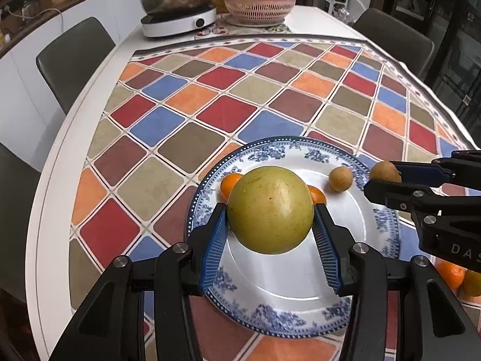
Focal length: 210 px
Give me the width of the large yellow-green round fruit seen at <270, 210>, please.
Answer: roughly 4.3 centimetres
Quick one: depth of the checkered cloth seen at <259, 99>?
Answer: roughly 33.0 centimetres
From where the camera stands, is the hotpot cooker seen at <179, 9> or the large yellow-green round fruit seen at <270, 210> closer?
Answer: the large yellow-green round fruit
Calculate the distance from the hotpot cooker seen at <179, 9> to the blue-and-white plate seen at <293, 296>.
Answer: roughly 67.2 centimetres
